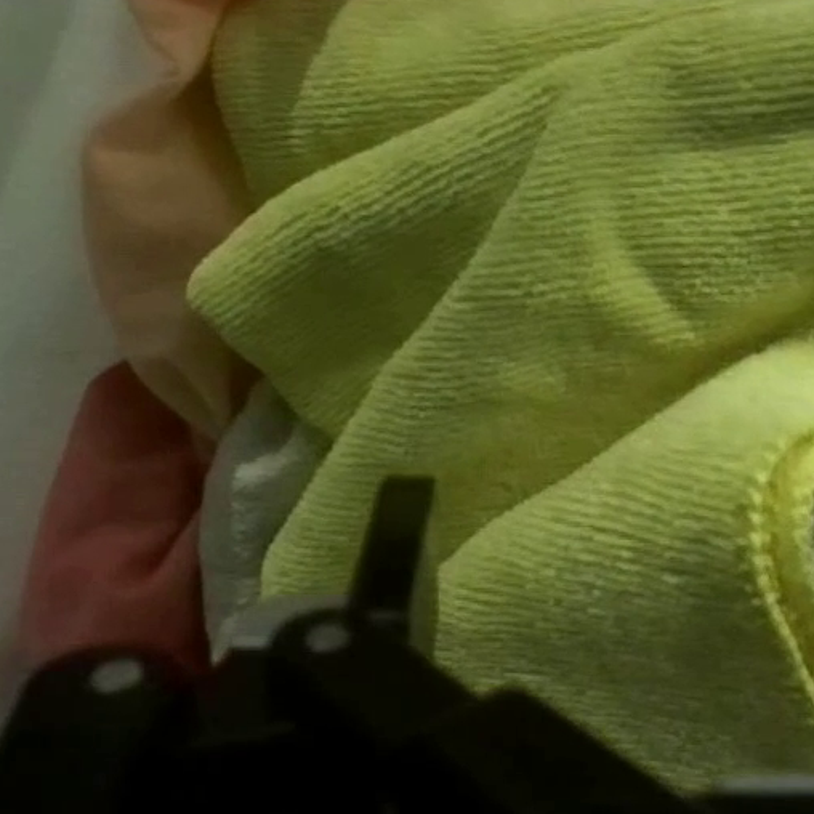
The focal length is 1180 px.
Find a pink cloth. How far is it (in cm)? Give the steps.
Position in the image: (112, 588)
Edges: (44, 512), (196, 520)
Size in the image = √((196 − 44)² + (520 − 512)²) = 152 px
Actual size ≈ 3.4 cm
Distance from the camera = focal length × actual size / size in the image = 1180 × 3.4 / 152 = 26.4 cm
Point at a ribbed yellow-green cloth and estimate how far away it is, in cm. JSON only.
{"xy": [646, 193], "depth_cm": 18.9}
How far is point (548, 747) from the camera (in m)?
0.091
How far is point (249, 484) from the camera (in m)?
0.246
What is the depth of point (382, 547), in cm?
13.5
